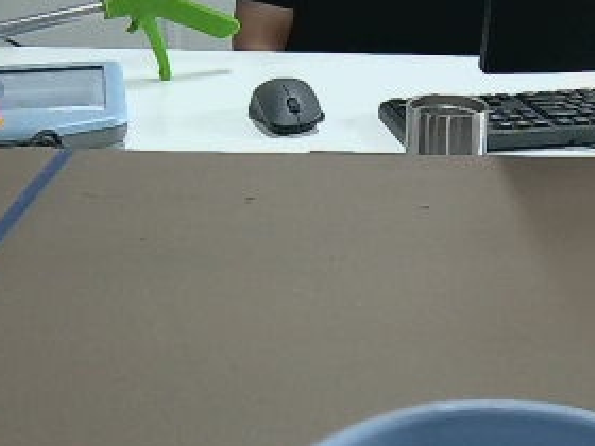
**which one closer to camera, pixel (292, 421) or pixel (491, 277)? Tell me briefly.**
Pixel (292, 421), I think.

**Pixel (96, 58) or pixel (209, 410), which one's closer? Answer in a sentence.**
Pixel (209, 410) sits closer.

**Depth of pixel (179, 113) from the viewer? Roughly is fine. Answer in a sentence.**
The depth is 106 centimetres.

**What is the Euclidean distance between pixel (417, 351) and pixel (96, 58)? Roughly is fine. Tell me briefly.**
roughly 91 centimetres

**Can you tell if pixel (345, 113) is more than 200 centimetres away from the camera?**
No

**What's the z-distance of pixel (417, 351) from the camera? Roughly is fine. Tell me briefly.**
Somewhere near 41 centimetres.

